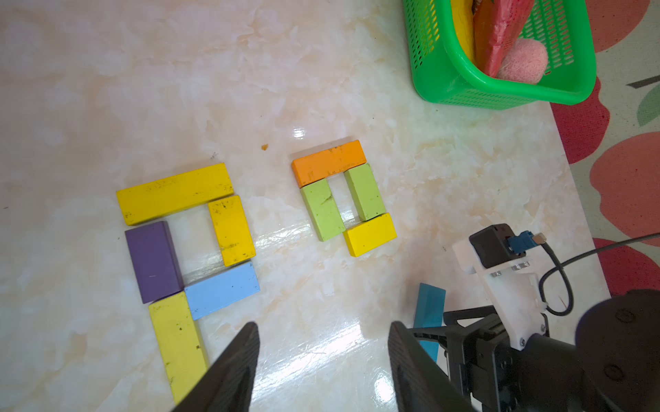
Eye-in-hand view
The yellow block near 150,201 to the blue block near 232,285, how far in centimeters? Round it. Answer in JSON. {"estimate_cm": 10}
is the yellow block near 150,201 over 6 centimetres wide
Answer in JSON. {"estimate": false}
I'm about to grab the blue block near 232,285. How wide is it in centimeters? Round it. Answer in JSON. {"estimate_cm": 3}
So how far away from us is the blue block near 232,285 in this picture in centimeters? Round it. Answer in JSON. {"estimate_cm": 21}
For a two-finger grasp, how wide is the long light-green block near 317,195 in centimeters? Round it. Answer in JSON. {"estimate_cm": 3}
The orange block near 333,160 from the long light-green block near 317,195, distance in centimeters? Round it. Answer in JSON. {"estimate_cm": 4}
